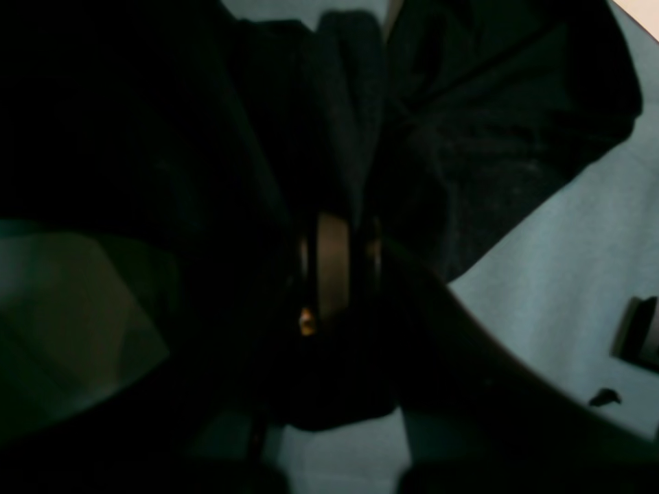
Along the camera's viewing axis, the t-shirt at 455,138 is 0.193 m out.
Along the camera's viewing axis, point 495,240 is 0.218 m out.
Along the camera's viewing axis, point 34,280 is 0.178 m out.
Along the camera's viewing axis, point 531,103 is 0.204 m out.
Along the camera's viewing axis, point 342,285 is 0.099 m out.
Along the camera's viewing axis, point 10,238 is 0.176 m out.
